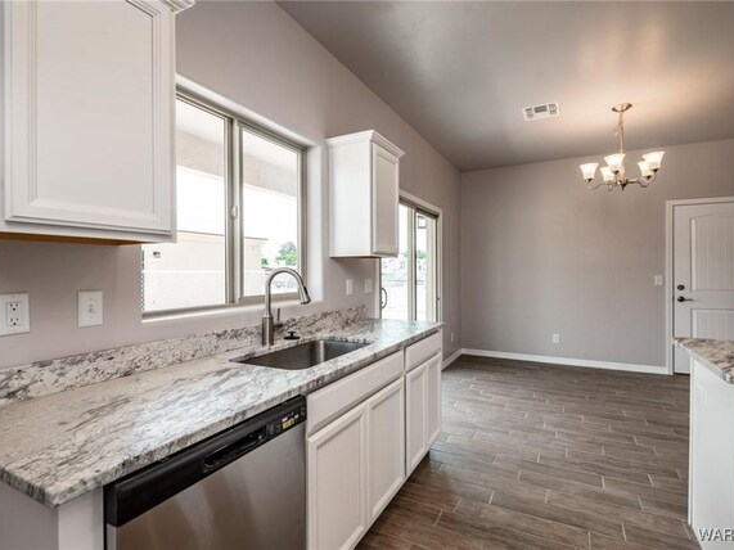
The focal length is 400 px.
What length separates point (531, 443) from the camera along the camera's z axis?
295 centimetres

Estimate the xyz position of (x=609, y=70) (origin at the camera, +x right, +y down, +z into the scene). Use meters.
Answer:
(1.79, -1.51, 2.97)

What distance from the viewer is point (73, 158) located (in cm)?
103

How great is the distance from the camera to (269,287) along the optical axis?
2.05m

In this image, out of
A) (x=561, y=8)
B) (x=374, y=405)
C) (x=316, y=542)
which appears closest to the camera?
(x=316, y=542)

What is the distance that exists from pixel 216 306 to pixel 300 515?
1053 millimetres

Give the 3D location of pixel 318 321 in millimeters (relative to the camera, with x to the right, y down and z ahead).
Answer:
(-315, 301, 2546)

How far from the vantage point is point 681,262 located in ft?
15.7

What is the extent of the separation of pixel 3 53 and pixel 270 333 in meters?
1.43

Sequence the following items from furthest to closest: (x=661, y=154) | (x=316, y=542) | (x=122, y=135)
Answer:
(x=661, y=154), (x=316, y=542), (x=122, y=135)

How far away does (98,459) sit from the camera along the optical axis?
0.82 m

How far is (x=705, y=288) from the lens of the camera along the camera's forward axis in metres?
4.70

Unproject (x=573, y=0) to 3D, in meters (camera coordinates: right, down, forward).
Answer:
(1.15, -1.52, 2.24)

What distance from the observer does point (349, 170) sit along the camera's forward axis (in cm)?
263

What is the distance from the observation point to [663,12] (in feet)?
7.67

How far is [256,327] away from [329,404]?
70 centimetres

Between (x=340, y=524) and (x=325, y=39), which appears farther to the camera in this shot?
(x=325, y=39)

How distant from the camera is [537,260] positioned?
5.47 m

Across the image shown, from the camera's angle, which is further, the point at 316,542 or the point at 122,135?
the point at 316,542

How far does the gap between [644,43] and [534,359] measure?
3.93m

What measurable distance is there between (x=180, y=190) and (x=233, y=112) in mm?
529

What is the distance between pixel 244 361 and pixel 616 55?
10.3 feet

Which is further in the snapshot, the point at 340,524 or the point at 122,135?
the point at 340,524
